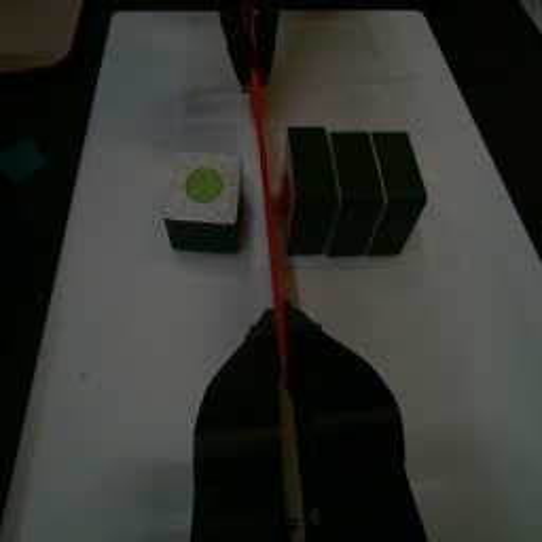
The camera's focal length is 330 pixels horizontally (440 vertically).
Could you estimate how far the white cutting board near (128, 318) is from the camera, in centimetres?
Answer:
~14.5 centimetres
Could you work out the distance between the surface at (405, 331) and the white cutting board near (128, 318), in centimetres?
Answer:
~12.6 centimetres
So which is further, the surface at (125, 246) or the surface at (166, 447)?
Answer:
the surface at (125, 246)
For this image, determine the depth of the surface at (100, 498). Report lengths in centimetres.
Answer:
~12.0 centimetres
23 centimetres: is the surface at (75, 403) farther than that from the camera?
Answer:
no
